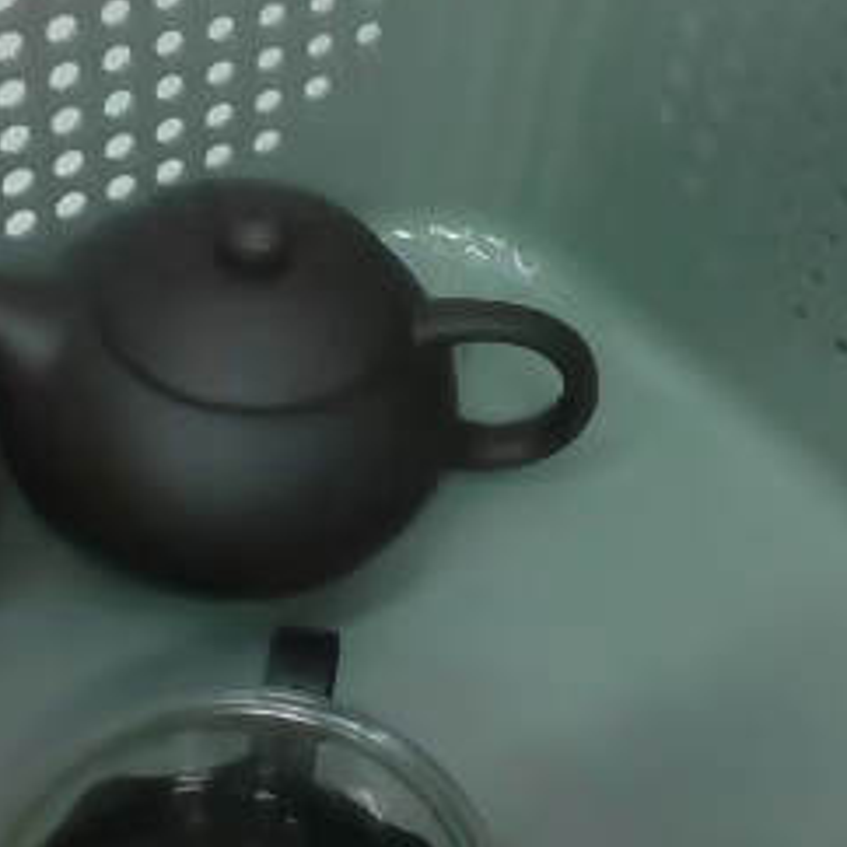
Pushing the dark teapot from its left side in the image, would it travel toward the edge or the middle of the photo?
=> the middle
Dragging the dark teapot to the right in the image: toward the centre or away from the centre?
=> toward the centre
